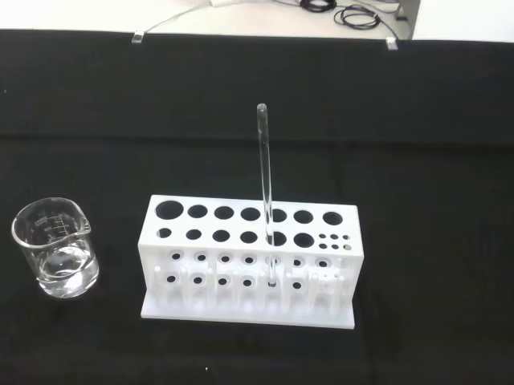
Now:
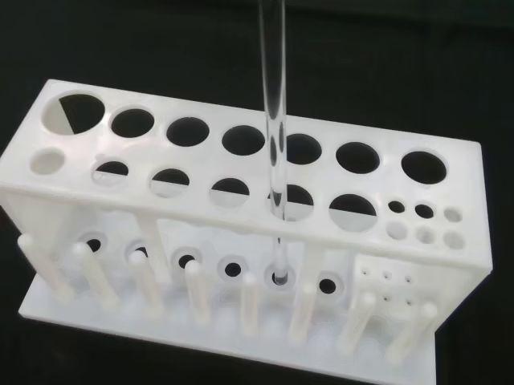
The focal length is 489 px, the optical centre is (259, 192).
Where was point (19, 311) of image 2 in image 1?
[141, 314]
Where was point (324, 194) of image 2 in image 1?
[290, 234]
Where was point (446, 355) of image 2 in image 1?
[359, 311]
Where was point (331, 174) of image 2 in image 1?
[292, 225]
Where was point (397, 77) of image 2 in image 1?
[322, 174]
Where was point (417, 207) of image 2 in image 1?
[331, 235]
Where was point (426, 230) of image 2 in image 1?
[335, 244]
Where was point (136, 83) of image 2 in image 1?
[174, 191]
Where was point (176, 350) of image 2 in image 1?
[225, 324]
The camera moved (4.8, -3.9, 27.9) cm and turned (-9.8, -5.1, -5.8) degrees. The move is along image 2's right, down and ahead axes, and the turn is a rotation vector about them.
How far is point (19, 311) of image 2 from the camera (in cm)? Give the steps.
Same point in image 1: (141, 314)
Lens distortion: small
Corrected for the turn = (141, 314) rotated by (9.8, 5.1, 5.8) degrees = (182, 217)
Disparity in x = 182 - 19 = 163 px
Pixels from centre = 182 - 259 = -77 px
Depth = (focal length * move right - pixels from centre * move ahead) / disparity = (489 * 4.8 - (-77) * 27.9) / 163 = (2347.2 - (-2148.3)) / 163 = 4495.5 / 163 = 27.6 cm
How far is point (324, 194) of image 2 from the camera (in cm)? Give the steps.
Same point in image 1: (290, 234)
Lens distortion: small
Corrected for the turn = (290, 234) rotated by (9.8, 5.1, 5.8) degrees = (334, 155)
Disparity in y = 155 - 194 = -39 px
Pixels from centre = 155 - 192 = -37 px
Depth = (focal length * move down - pixels from centre * move ahead) / disparity = (489 * (-3.9) - (-37) * 27.9) / (-39) = (-1907.1 - (-1032.3)) / (-39) = -874.8 / (-39) = 22.4 cm
